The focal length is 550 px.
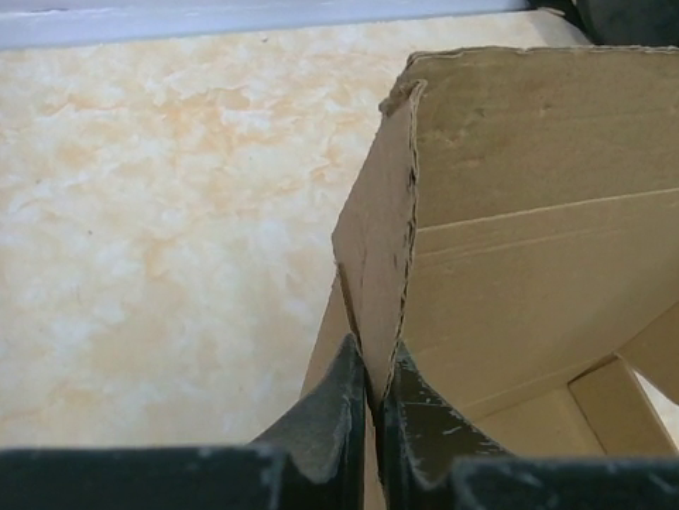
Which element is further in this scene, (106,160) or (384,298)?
(106,160)

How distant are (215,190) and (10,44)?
0.221 metres

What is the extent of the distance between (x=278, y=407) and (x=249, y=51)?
33.3 centimetres

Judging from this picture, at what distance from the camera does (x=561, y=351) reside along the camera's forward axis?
0.316m

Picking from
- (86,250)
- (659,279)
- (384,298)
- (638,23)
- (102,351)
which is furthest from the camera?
(638,23)

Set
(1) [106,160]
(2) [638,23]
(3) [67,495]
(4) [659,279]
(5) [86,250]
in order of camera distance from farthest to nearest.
(2) [638,23] → (1) [106,160] → (5) [86,250] → (4) [659,279] → (3) [67,495]

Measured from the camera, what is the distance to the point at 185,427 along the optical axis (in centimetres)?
35.8

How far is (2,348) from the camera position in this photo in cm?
36.3

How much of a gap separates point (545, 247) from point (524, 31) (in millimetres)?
513

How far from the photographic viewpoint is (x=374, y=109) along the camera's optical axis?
1.714 ft

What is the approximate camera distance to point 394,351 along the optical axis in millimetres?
110

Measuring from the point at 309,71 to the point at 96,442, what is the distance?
364mm

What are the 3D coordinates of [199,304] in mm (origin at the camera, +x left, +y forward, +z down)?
(99, 400, 36)

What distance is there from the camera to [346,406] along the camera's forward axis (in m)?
0.096

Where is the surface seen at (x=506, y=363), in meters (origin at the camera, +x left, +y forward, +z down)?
(-0.093, 0.299, 0.061)

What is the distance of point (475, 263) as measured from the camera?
18.9cm

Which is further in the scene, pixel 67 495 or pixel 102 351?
pixel 102 351

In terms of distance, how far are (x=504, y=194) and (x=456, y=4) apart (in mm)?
537

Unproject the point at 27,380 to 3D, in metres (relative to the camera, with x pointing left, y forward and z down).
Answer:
(0.196, 0.356, 0.079)

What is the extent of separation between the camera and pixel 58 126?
452 mm

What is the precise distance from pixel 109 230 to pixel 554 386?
345mm

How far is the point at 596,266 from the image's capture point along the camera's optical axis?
228mm

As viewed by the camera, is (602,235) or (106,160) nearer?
(602,235)
